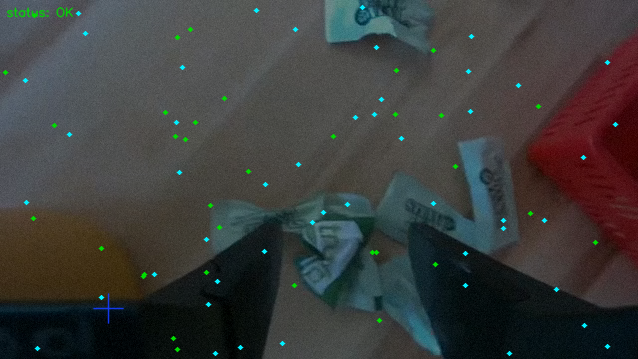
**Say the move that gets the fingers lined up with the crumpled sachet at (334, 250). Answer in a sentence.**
Move 0.4cm left and 2.9cm down to align with the crumpled sachet at (334, 250).

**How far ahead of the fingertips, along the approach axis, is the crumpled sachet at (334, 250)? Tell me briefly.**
Still 3.9cm.

